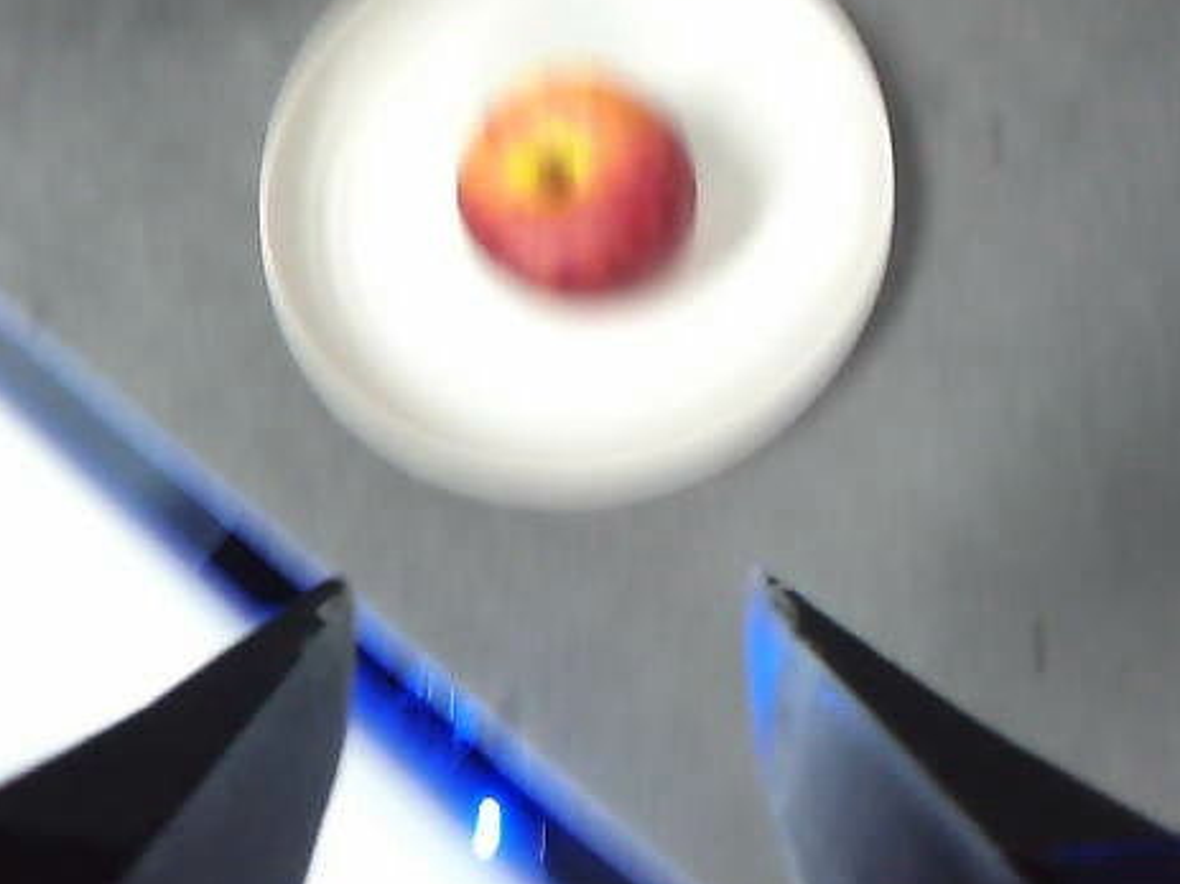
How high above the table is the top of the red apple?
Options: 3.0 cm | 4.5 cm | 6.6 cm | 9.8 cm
6.6 cm
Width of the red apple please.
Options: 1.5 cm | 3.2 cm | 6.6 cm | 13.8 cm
6.6 cm
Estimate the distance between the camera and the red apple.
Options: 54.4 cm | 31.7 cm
31.7 cm
